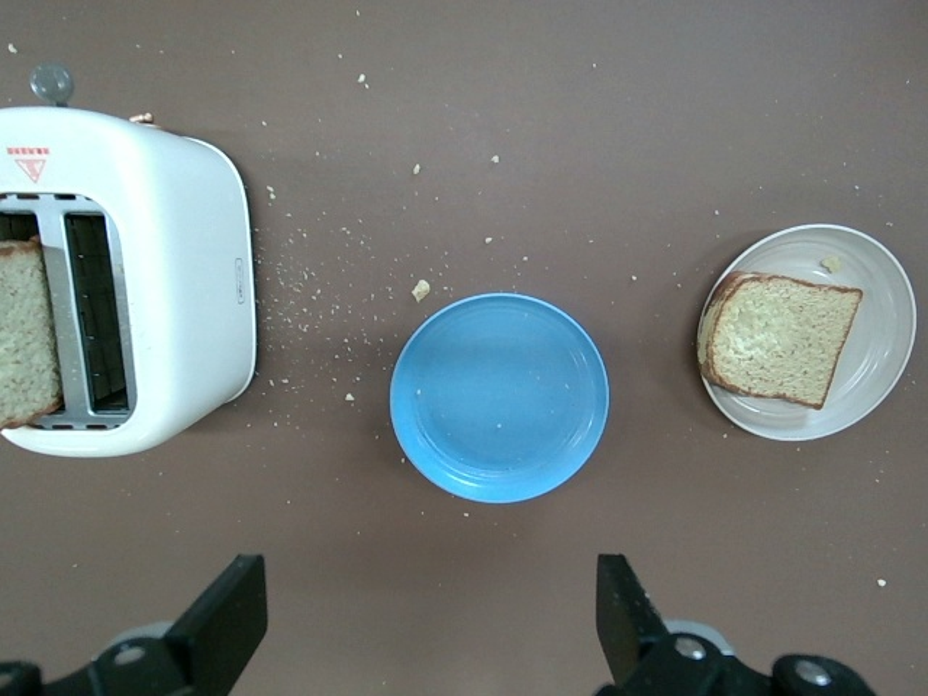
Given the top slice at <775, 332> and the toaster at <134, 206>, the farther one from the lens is the top slice.
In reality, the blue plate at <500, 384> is 19.7 centimeters wide.
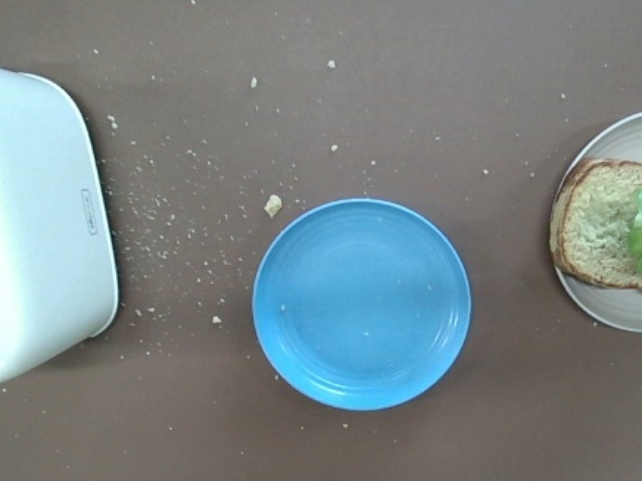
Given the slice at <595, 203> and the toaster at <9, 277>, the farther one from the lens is the slice.
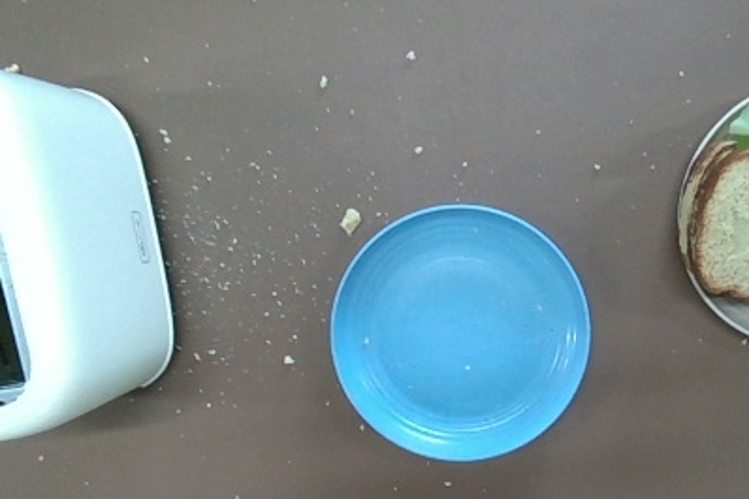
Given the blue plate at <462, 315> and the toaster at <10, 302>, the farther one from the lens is the blue plate.
